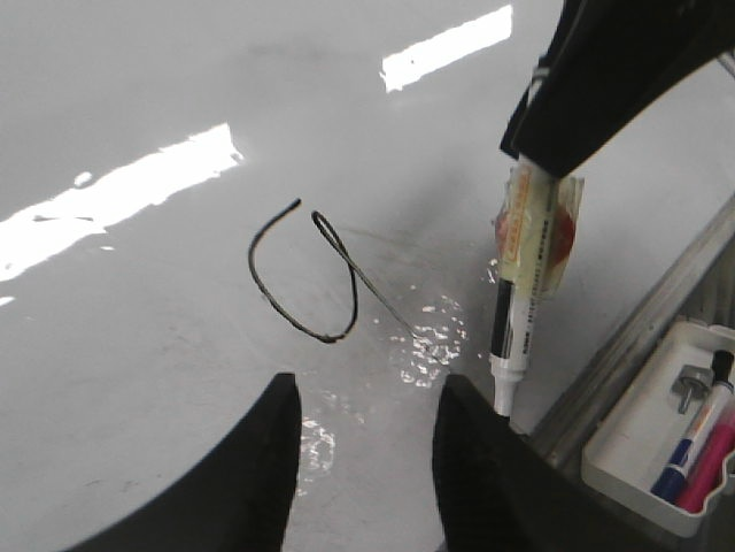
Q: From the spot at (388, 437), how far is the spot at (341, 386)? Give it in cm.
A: 2.8 cm
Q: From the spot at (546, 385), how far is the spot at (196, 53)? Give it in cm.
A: 24.0 cm
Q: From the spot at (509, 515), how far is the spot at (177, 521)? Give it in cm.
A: 4.4 cm
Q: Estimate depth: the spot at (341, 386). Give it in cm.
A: 23.4 cm
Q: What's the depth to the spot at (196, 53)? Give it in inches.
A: 11.1 in
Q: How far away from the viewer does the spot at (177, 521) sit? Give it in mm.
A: 65 mm
